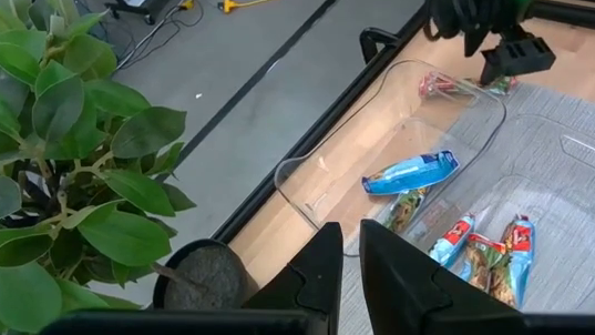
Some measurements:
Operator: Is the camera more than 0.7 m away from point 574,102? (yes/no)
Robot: no
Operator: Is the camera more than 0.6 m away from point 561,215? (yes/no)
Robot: no
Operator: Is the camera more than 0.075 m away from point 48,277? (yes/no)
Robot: yes
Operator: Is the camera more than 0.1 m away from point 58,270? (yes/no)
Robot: yes
